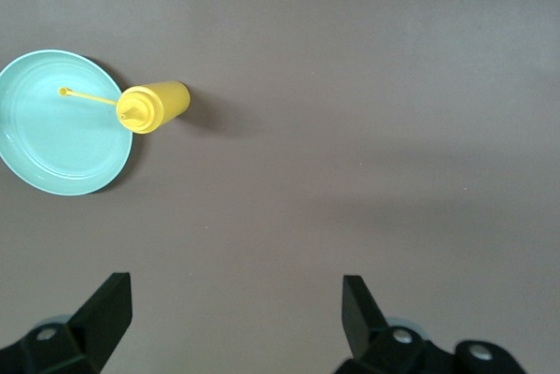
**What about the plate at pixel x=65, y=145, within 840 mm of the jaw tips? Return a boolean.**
True

